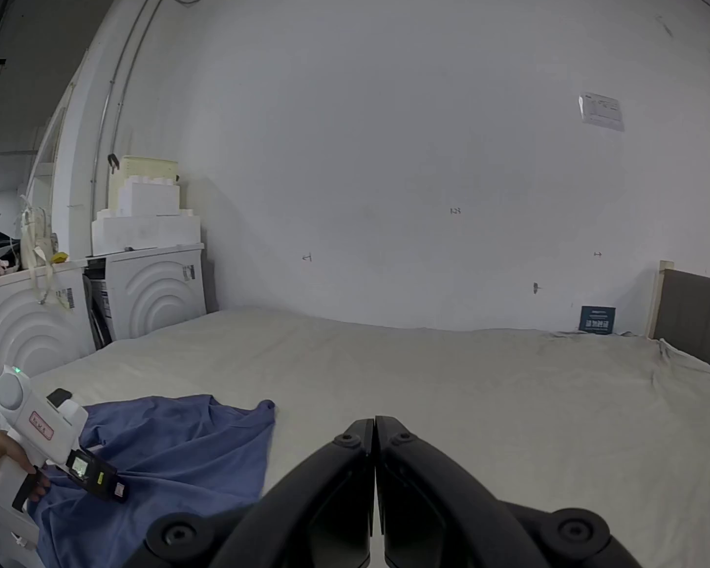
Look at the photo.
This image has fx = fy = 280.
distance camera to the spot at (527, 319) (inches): 38.0
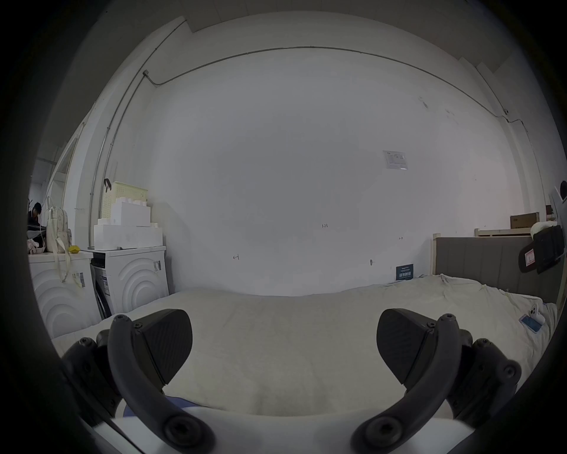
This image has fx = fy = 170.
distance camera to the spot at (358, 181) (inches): 44.7
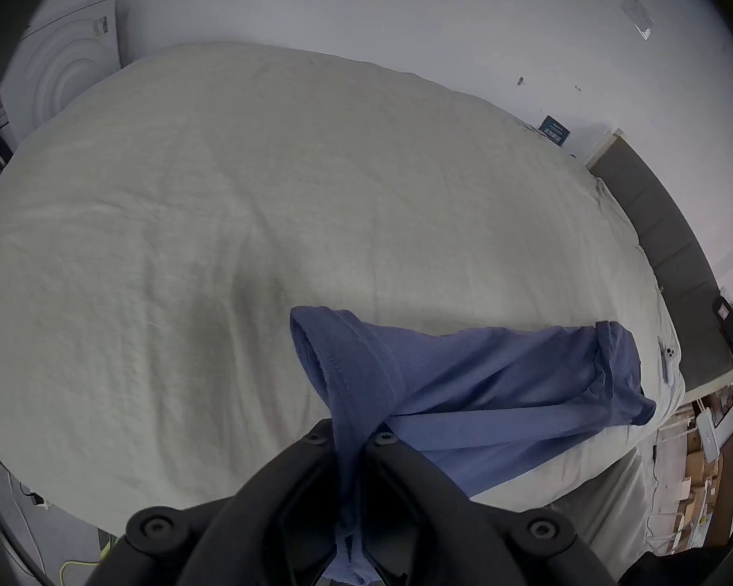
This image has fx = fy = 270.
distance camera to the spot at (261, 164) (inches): 11.0
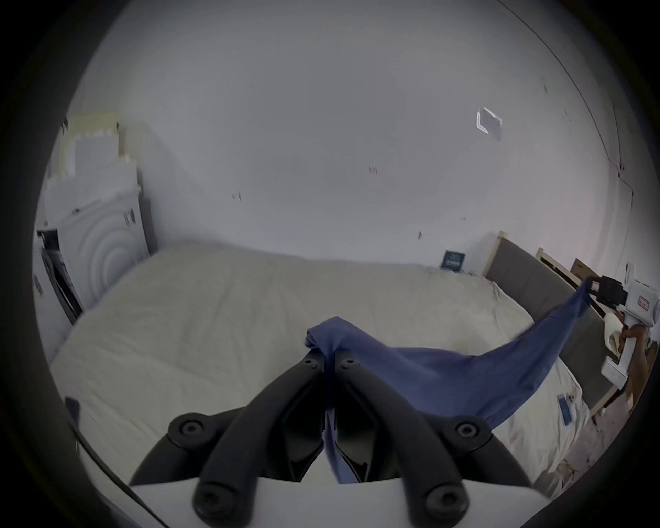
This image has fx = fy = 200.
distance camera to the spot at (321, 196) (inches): 35.1
